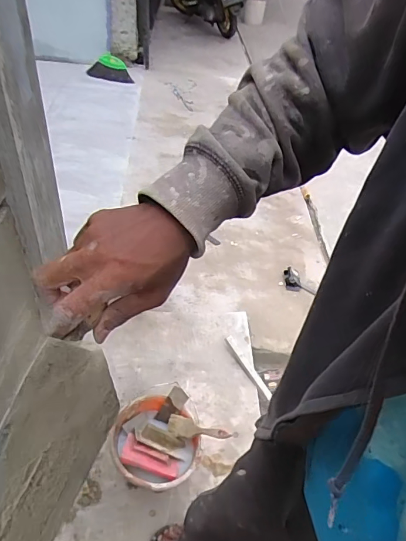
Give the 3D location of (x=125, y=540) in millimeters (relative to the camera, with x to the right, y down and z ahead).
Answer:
(-187, 649, 1011)

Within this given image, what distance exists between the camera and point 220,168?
1.110ft

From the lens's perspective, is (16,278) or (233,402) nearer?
(16,278)

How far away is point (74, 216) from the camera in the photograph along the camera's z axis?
1.770 m

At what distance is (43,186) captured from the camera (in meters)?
1.035

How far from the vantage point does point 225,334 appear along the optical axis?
146.3cm

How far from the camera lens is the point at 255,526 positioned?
622 mm

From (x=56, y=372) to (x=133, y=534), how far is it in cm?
96.2

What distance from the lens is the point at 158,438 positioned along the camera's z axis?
1.078 m

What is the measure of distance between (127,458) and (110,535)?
0.185 m

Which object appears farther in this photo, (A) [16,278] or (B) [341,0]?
(A) [16,278]

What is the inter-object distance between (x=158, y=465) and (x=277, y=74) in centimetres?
95.5

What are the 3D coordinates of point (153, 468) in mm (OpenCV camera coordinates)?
(-121, 483, 1027)

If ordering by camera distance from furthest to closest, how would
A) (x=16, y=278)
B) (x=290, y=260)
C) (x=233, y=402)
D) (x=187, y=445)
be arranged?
(x=290, y=260) > (x=233, y=402) > (x=187, y=445) > (x=16, y=278)

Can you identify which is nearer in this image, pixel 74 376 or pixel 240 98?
pixel 74 376

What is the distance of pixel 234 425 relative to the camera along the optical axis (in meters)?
1.262

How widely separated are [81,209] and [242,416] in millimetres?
1162

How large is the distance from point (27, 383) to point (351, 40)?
1.071 feet

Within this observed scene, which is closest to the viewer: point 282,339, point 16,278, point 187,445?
point 16,278

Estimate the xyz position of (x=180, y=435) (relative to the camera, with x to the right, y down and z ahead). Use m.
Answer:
(-0.057, 0.425, 1.086)

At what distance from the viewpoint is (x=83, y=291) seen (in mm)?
303

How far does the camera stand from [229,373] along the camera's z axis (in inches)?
53.69

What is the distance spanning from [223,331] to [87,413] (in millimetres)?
1203
